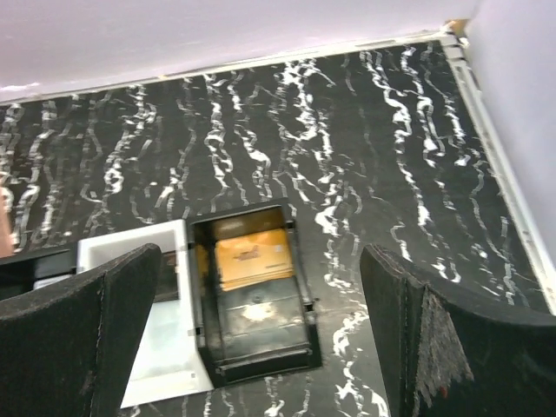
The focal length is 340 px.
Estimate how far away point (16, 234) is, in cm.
48.0
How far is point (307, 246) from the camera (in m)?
0.44
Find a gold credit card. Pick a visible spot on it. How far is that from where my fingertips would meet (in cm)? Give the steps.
Where the fingertips would meet: at (260, 250), depth ≈ 14.9 cm
Gold credit card: at (255, 256), depth ≈ 43.1 cm
Ahead = object depth − fingertip depth = 43.1 − 14.9 = 28.2 cm
Right of the fingertips ≈ -2.1 cm
Down from the fingertips ≈ 4.0 cm
Total distance = √(ahead² + right² + down²) = √(28.2² + (-2.1)² + 4.0²) = 28.6 cm
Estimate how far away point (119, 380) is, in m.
0.11
